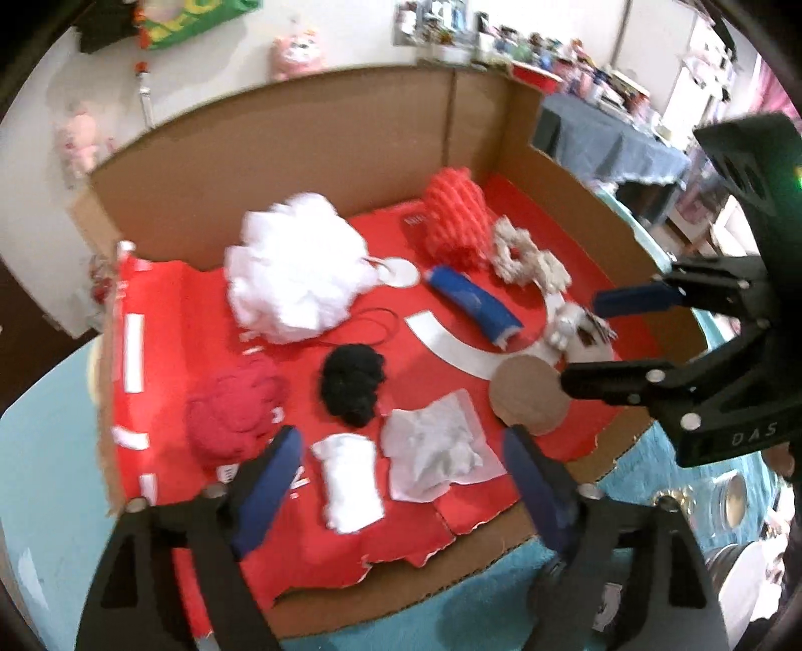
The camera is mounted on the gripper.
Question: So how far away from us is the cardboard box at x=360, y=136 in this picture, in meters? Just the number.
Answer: 0.19

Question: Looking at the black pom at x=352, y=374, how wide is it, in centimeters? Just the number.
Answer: 3

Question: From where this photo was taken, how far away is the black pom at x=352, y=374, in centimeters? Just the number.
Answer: 16

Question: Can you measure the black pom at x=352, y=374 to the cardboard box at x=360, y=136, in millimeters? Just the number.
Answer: 179

